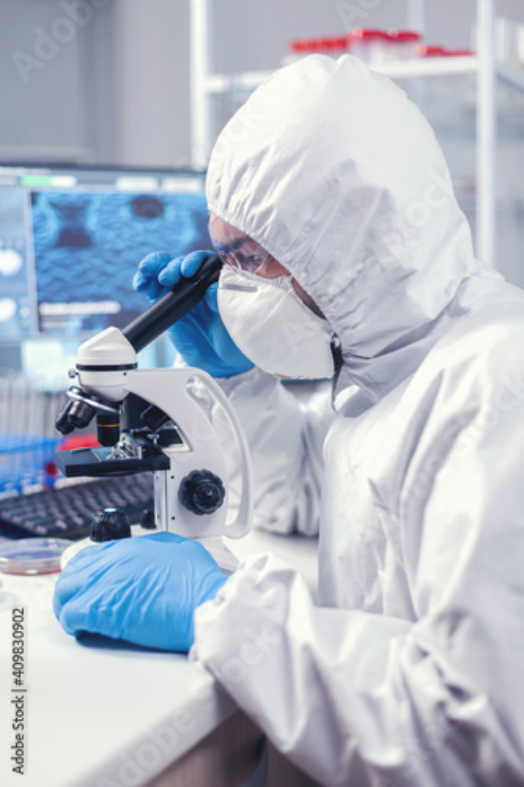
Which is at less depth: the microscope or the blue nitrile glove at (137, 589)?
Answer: The blue nitrile glove
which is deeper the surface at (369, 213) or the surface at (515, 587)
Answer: The surface at (369, 213)
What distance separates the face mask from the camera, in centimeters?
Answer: 120.1 cm
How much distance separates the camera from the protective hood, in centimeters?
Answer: 112.5 cm
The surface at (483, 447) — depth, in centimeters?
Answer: 100.3 cm
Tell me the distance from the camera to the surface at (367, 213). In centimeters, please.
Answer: 112.0 cm
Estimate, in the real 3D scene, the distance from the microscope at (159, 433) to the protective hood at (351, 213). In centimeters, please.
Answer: 28.7 cm
